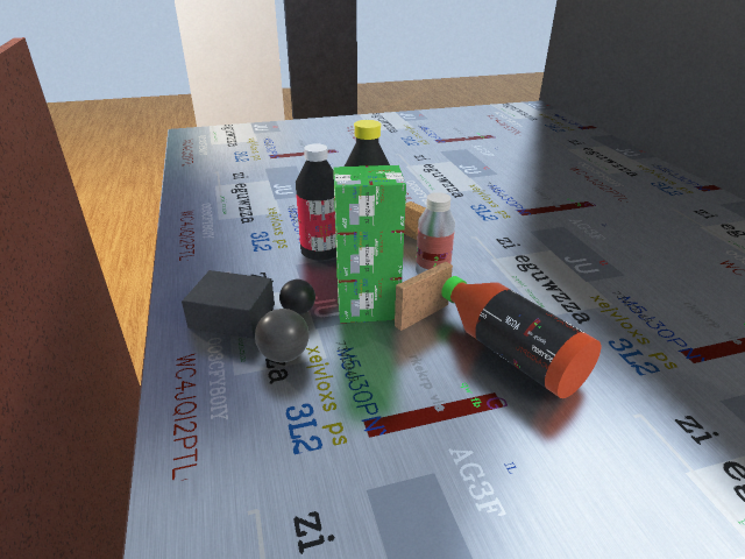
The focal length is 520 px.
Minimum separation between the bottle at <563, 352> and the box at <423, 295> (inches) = 0.2
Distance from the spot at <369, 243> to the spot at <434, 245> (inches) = 5.3
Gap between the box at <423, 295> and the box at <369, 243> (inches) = 0.2
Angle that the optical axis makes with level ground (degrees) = 34
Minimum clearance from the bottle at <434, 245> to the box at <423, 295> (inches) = 1.9
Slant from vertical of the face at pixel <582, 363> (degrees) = 0
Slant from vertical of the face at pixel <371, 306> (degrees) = 0
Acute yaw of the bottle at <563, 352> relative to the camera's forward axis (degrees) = 38
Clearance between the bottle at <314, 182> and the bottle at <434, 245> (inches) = 4.4
